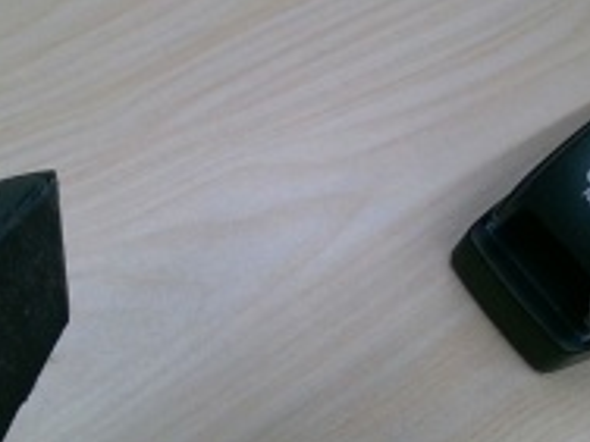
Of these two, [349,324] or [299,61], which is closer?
[349,324]

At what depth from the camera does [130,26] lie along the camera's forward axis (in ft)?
0.806

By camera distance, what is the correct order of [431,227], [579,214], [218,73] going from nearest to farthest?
[579,214] → [431,227] → [218,73]

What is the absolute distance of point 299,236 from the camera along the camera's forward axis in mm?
209

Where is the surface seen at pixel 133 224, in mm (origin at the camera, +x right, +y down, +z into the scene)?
(-49, 1, 207)

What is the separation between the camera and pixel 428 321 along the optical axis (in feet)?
0.653

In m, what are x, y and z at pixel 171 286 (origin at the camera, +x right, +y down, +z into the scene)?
(-0.036, 0.019, 0.198)

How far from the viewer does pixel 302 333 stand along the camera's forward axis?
194 mm

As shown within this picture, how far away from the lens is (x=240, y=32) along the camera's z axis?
0.815 feet

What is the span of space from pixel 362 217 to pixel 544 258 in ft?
0.183

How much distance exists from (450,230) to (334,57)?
0.254ft

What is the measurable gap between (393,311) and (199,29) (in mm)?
125

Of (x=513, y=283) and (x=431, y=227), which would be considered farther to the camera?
(x=431, y=227)

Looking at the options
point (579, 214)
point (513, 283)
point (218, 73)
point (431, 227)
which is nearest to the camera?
point (579, 214)

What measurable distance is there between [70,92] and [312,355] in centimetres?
12.0

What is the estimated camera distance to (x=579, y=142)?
0.173 meters

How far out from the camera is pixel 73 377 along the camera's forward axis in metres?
0.182

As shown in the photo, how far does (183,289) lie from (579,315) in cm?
10.9

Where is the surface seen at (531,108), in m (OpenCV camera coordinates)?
(0.084, -0.040, 0.243)

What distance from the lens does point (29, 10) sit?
246 millimetres

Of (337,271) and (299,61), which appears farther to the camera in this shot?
(299,61)

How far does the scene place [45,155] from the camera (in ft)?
0.708

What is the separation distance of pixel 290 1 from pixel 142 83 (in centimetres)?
6.7
